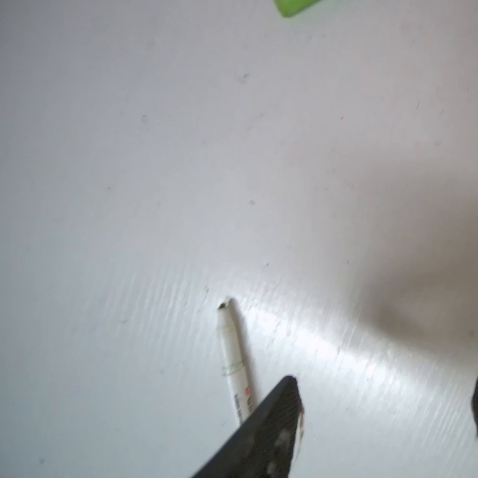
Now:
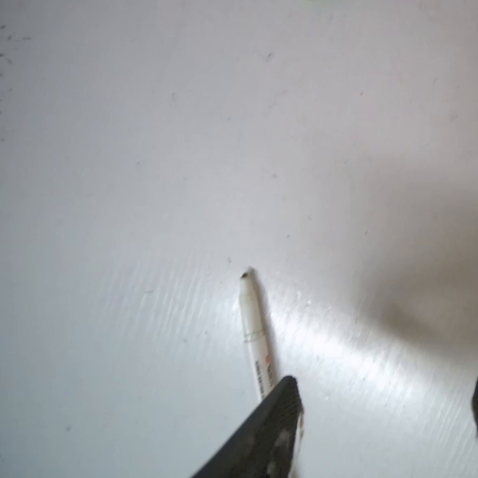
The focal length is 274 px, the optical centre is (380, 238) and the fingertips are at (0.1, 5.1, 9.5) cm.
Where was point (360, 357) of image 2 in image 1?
[353, 359]
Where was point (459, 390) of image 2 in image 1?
[455, 392]
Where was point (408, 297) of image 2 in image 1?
[400, 297]
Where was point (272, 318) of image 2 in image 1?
[254, 340]
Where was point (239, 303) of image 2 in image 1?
[217, 335]
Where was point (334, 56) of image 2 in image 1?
[317, 72]
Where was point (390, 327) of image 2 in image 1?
[383, 329]
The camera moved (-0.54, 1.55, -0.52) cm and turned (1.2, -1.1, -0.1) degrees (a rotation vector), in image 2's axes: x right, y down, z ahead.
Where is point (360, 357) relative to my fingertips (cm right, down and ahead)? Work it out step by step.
Same point in image 1: (353, 359)
Lens distortion: small
With the camera's turn undone = (353, 359) rotated by (-1.2, 1.1, 0.1) degrees = (358, 366)
Shift in y = 366 - 357 = 9 px, too small to triangulate
Depth ~ 14.1 cm
Right of the camera ~ -1.0 cm
Down from the camera ~ 5.7 cm
From the fingertips = (right, down, depth) - fingertips = (-1.0, 5.7, 14.1) - (0.1, 5.1, 9.5) = (-1.1, 0.6, 4.6) cm
Would the fingertips close on that exact spot? no
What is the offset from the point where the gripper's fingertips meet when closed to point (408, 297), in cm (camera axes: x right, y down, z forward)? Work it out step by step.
Same point in image 1: (400, 297)
Lens distortion: small
With the camera's turn undone = (400, 297) rotated by (-1.2, 1.1, 0.1) degrees = (405, 303)
Shift in y = 303 - 297 = 6 px, too small to triangulate
Depth ~ 13.8 cm
Right of the camera ~ 1.4 cm
Down from the camera ~ 2.8 cm
From the fingertips = (right, down, depth) - fingertips = (1.4, 2.8, 13.8) - (0.1, 5.1, 9.5) = (1.3, -2.3, 4.3) cm
Would the fingertips close on that exact spot? no
